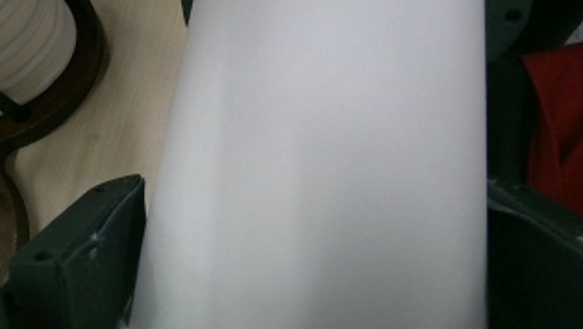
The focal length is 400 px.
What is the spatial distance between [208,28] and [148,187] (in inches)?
4.86

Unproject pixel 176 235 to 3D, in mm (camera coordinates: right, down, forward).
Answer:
(-19, 12, 65)

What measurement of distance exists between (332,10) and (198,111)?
0.088 ft

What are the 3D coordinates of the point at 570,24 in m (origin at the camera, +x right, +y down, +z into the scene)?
(0.271, -0.136, 0.407)

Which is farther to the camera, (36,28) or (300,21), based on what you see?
(36,28)

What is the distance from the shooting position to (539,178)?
0.243 metres

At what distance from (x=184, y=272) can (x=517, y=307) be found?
61 mm

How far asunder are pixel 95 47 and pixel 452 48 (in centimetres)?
17.6

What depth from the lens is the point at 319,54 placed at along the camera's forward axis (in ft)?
0.203

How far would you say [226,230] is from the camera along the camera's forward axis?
60 mm

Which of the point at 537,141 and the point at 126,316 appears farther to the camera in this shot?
the point at 537,141

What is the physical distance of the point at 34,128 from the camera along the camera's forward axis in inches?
6.75

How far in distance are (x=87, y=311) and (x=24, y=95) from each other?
142mm

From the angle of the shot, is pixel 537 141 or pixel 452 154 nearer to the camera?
pixel 452 154

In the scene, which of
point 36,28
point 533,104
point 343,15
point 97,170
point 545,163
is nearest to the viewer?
point 343,15

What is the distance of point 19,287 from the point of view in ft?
0.194

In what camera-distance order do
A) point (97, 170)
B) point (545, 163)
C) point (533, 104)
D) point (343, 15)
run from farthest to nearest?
point (533, 104) > point (545, 163) > point (97, 170) > point (343, 15)

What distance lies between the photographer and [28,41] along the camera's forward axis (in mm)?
155

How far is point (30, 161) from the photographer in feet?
0.575

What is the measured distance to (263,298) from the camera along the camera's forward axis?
0.058m

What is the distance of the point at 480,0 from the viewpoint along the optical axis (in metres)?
0.074

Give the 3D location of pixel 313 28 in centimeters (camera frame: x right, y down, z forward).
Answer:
(0.3, -2.1, 6.3)
